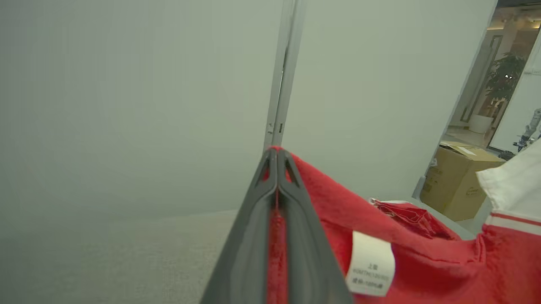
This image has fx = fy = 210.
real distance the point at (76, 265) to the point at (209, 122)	385 mm
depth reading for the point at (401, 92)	817 mm
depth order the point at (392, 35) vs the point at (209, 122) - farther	the point at (392, 35)
